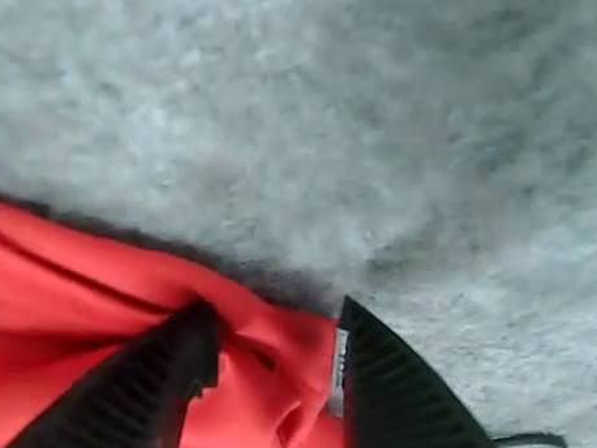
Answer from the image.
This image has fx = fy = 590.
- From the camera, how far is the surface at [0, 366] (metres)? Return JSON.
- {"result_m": 0.110}
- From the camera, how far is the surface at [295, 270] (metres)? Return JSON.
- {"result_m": 0.111}
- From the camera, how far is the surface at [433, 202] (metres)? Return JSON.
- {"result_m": 0.100}
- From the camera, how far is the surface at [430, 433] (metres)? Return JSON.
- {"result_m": 0.093}
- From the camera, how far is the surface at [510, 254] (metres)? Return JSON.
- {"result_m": 0.115}
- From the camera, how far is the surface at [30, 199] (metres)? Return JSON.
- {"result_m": 0.087}
